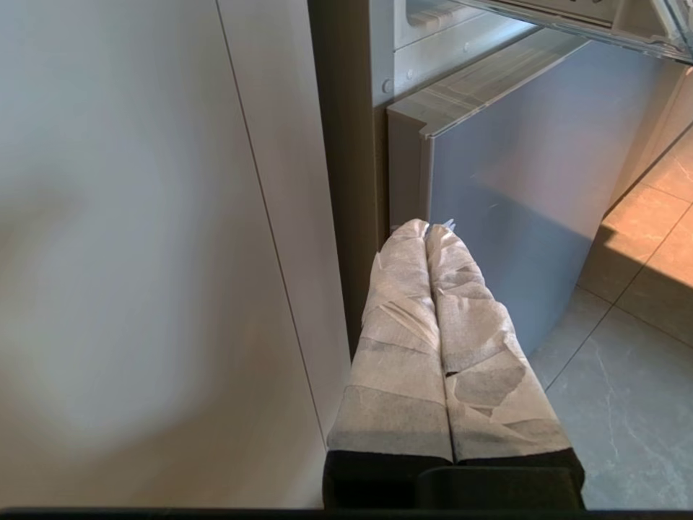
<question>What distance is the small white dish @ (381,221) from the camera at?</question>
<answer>no small white dish in this image</answer>
<question>I'd like the distance from the camera to the tiled floor @ (679,404).</question>
<answer>1023 millimetres</answer>
<question>which of the point at (586,230) and the point at (338,289) does the camera see from farther away</question>
<answer>the point at (586,230)</answer>
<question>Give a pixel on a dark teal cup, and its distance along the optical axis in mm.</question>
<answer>not in this picture</answer>
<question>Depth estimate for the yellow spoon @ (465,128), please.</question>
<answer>can't see any yellow spoon</answer>
